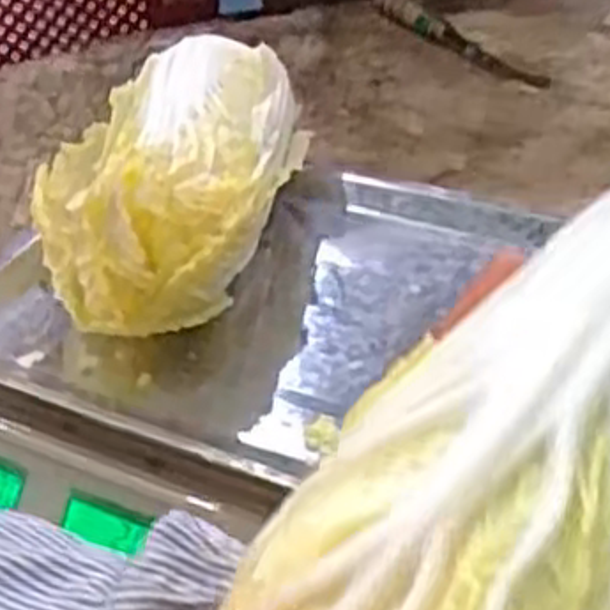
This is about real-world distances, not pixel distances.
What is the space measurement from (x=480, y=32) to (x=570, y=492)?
912mm

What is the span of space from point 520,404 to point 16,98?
2.770 ft

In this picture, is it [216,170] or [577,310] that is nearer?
[577,310]

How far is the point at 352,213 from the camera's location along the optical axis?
26.94 inches

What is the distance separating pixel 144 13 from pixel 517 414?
1.044 meters

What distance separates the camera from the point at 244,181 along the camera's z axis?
59.9 cm

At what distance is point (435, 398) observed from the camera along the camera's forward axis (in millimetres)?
236

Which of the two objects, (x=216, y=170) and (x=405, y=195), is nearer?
(x=216, y=170)

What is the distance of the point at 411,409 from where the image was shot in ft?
0.774

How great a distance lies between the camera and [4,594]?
333 mm

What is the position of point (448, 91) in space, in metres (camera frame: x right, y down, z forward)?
(0.113, -0.170, 0.988)

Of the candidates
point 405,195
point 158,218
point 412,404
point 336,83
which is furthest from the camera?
point 336,83

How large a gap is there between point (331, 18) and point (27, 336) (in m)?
0.600

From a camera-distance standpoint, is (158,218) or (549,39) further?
(549,39)

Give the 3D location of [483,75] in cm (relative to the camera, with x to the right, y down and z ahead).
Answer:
(14.2, -18.5, 100.1)

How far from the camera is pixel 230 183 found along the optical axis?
1.949 ft

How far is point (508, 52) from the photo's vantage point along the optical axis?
1.046 meters

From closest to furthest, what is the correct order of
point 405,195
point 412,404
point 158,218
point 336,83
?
point 412,404 < point 158,218 < point 405,195 < point 336,83

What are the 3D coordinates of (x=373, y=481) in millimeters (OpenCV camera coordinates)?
(12, 32, 225)

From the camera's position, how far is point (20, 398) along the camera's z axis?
23.67 inches

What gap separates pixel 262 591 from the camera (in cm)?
22.5

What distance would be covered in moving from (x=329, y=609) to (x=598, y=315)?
0.074 meters
